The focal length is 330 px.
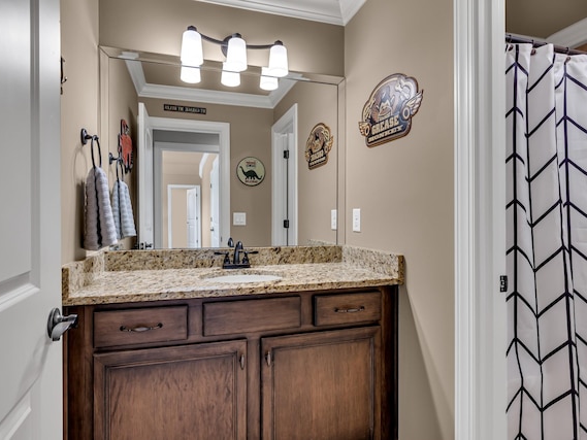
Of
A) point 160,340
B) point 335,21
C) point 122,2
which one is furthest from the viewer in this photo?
point 335,21

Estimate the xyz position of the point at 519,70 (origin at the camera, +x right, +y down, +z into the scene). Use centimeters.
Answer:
(95, -63, 143)

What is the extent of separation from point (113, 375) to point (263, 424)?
2.07 ft

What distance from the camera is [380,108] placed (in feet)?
5.60

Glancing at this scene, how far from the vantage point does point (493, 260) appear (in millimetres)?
1195

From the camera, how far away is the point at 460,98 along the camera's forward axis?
1228mm

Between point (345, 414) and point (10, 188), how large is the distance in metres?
1.51

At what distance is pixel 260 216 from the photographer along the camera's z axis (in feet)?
6.64

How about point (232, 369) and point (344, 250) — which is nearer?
point (232, 369)

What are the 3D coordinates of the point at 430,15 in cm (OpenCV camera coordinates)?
(56, -84, 139)

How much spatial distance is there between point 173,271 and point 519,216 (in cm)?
163

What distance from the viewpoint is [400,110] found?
155cm

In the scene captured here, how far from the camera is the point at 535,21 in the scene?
1993 millimetres

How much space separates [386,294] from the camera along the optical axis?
158 centimetres

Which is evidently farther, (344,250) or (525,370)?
(344,250)

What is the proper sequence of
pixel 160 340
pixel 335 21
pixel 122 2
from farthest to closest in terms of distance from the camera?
pixel 335 21
pixel 122 2
pixel 160 340

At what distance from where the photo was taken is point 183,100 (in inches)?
73.6

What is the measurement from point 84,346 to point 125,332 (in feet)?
0.47

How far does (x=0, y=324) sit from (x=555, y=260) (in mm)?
1849

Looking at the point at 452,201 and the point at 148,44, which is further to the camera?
the point at 148,44

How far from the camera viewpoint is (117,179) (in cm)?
168

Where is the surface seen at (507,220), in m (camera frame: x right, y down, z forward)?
(0.89, 0.00, 1.43)

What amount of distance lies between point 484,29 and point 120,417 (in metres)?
1.93
